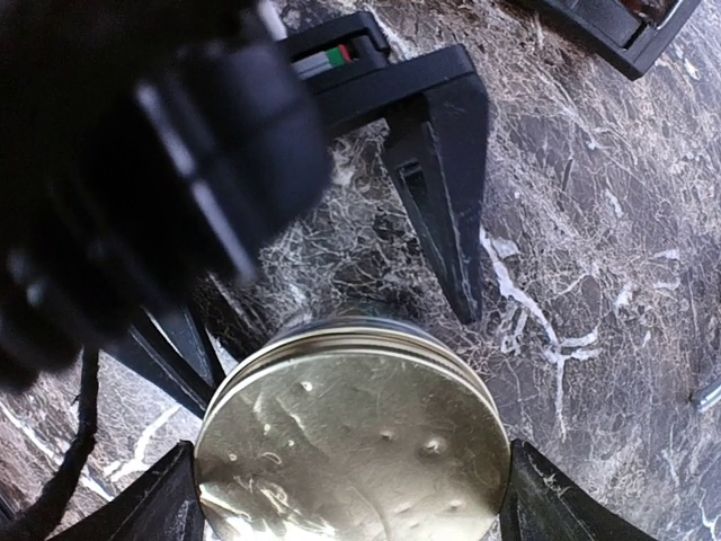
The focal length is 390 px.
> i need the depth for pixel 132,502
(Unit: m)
0.061 m
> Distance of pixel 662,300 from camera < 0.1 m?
No
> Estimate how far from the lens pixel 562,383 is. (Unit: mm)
162 mm
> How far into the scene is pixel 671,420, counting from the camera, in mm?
166 mm
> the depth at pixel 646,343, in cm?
16.3 cm
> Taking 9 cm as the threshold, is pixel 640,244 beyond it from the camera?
Yes
